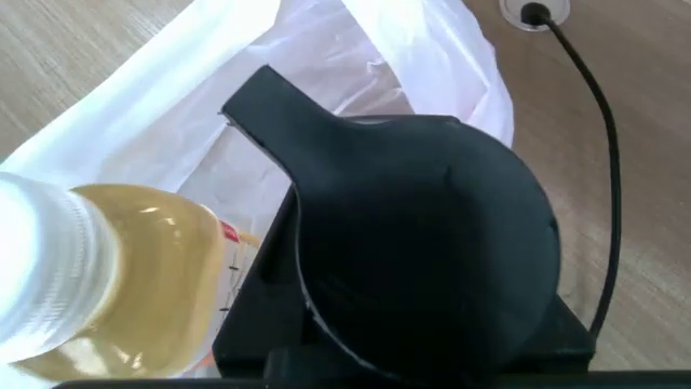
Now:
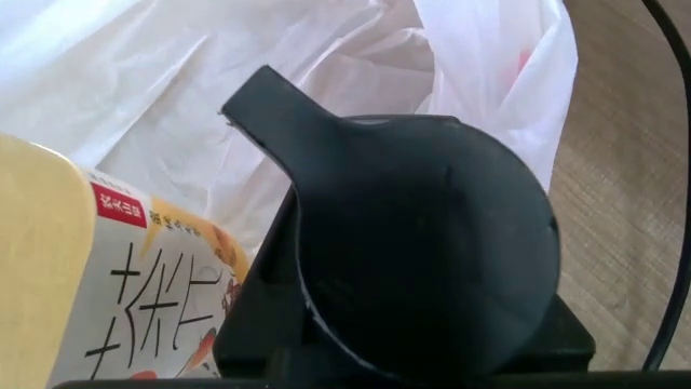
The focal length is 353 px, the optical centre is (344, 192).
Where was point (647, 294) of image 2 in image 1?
[591, 286]
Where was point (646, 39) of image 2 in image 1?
[585, 86]
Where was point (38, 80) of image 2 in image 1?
[132, 145]
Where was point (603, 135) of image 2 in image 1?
[554, 163]
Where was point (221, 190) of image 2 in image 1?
[262, 218]
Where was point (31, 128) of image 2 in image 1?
[125, 178]
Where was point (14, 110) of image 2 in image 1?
[114, 166]
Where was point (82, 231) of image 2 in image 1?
[222, 246]
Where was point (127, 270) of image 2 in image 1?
[237, 268]
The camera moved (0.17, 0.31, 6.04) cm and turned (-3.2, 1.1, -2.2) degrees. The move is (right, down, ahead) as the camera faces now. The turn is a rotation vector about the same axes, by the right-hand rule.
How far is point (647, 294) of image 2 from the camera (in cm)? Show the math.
Match in image 1: (591, 286)
Lens distortion: small
Without the rotation = (591, 286) rotated by (3.2, -1.1, 2.2) degrees = (574, 273)
Disparity in x = 574 - 647 = -73 px
Pixels from centre = 574 - 344 = 230 px
Depth = (focal length × move right - pixels from centre × move ahead) / disparity = (353 × 0.17 - 230 × 6.04) / (-73) = (60.01 - 1389.2) / (-73) = -1329.19 / (-73) = 18.2 cm
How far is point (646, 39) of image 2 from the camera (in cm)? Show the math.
Match in image 1: (585, 86)
Lens distortion: small
Without the rotation = (585, 86) rotated by (3.2, -1.1, 2.2) degrees = (584, 75)
Disparity in x = 584 - 646 = -62 px
Pixels from centre = 584 - 344 = 240 px
Depth = (focal length × move right - pixels from centre × move ahead) / disparity = (353 × 0.17 - 240 × 6.04) / (-62) = (60.01 - 1449.6) / (-62) = -1389.59 / (-62) = 22.4 cm
